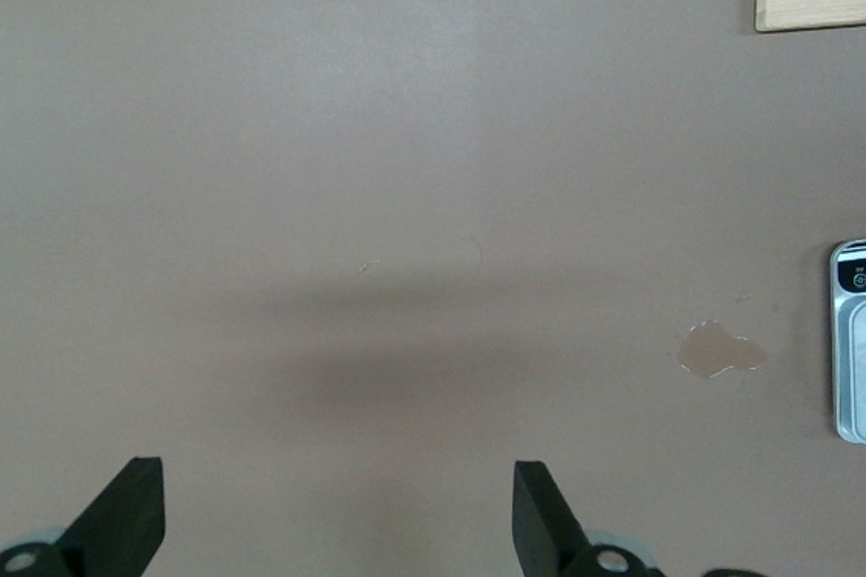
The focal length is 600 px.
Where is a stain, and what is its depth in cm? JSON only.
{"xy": [709, 351], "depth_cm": 59.5}
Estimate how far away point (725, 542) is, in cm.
62.7
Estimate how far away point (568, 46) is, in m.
0.555
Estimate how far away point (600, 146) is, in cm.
56.8
